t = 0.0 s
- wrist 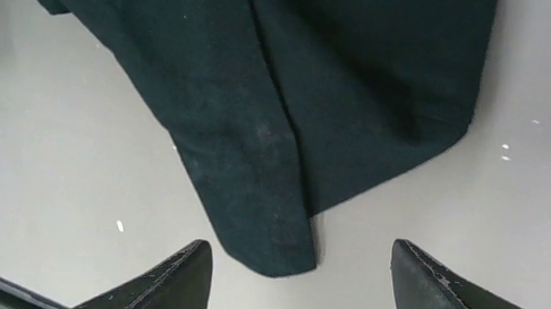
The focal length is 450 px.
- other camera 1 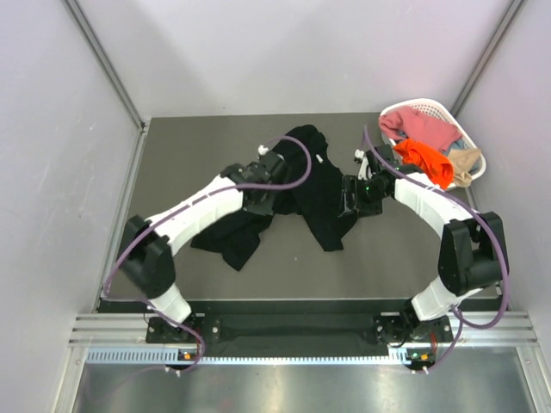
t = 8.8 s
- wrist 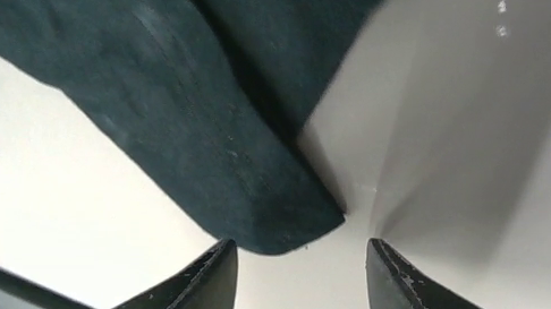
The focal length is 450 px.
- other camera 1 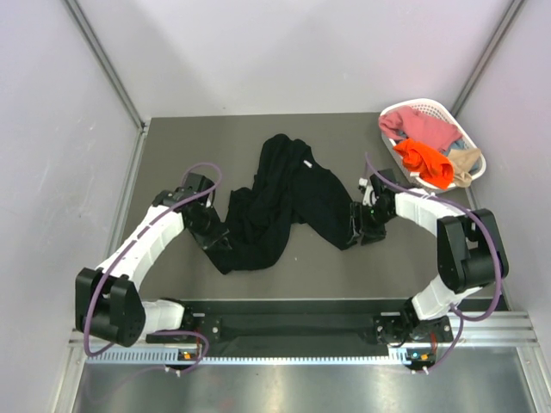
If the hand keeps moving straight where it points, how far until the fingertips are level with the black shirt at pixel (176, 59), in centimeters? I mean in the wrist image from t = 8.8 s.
3.0

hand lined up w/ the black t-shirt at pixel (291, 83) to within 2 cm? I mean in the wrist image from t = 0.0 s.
Yes

